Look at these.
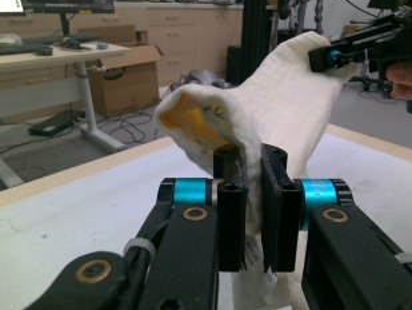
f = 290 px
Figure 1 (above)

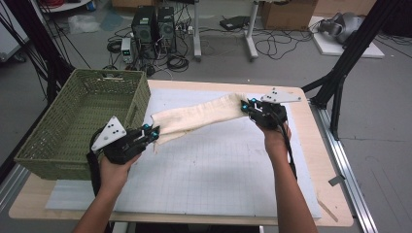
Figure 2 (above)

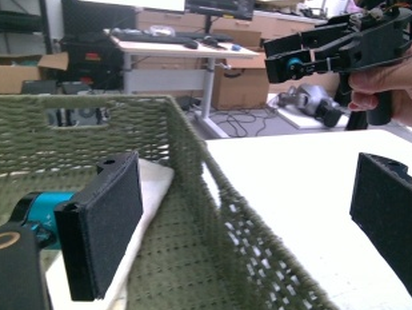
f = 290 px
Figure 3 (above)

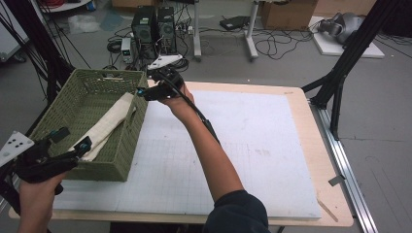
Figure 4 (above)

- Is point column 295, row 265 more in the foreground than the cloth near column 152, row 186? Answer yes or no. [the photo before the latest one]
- yes
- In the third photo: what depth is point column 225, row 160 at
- 0.53 m
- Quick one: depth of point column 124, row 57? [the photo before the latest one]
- 1.82 m
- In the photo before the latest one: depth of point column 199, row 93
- 2.60 m
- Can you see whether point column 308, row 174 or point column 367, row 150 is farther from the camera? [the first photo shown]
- point column 367, row 150
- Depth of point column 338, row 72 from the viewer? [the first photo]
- 0.30 m
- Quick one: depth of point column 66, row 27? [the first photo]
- 1.83 m
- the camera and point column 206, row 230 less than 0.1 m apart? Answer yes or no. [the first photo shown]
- yes
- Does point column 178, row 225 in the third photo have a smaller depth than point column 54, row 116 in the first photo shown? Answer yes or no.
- yes
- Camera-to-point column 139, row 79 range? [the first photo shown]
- 2.52 m
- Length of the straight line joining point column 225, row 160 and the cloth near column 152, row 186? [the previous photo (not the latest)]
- 0.18 m
